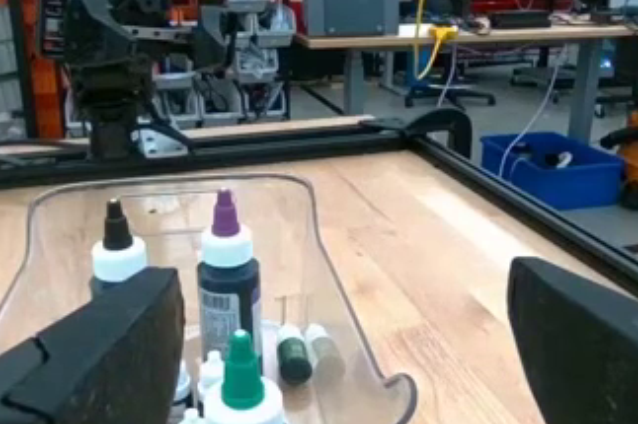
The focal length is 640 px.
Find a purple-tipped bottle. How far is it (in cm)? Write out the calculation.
Location: (230, 284)
Edge pixels: (198, 279), (259, 277)
Size in pixels = √((259 - 198)² + (279 - 277)²) = 61 px
Actual size ≈ 2.7 cm
Distance = focal length · actual size / size in pixels = 640 · 2.7 / 61 = 28.3 cm
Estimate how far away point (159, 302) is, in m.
0.087
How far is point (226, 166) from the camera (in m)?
0.779
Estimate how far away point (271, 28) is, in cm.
230.3
